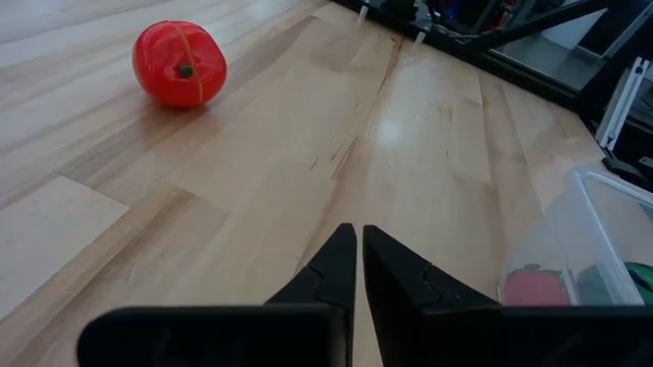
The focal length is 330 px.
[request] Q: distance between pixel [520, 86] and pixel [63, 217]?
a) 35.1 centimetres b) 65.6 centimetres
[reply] b
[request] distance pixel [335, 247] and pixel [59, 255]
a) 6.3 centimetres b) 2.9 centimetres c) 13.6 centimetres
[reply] c
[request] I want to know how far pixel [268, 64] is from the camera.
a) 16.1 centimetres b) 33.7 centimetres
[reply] b
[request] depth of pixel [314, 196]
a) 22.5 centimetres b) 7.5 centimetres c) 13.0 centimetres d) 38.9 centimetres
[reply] a
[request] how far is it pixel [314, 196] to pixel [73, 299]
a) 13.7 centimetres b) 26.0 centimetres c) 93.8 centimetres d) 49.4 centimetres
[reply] a
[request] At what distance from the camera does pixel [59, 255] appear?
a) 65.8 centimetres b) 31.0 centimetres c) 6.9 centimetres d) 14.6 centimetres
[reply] d
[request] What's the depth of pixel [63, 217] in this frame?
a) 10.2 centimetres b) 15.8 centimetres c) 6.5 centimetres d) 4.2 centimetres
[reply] b
